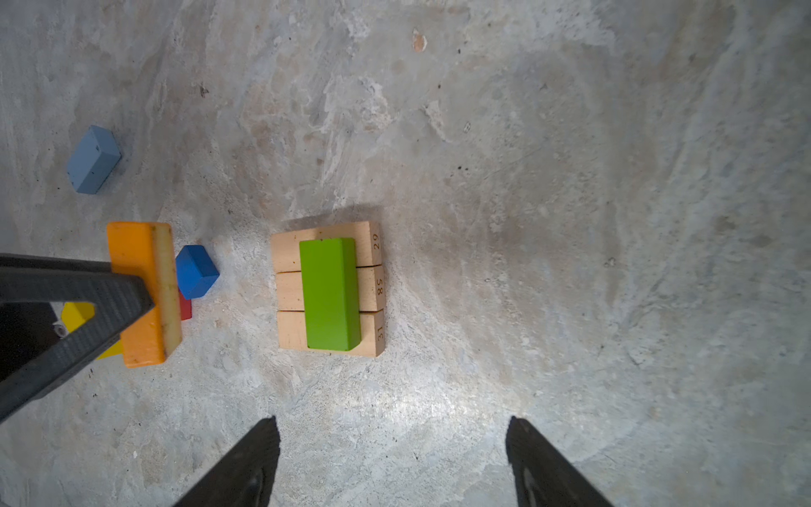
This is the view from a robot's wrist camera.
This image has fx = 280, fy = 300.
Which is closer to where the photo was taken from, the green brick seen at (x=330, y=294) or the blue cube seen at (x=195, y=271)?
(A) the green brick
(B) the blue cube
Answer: A
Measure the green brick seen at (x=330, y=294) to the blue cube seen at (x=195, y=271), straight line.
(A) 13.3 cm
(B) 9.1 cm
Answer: A
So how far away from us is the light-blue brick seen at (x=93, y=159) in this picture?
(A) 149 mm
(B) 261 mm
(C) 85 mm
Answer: B
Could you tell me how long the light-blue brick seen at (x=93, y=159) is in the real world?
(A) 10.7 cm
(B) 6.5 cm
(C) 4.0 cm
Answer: B
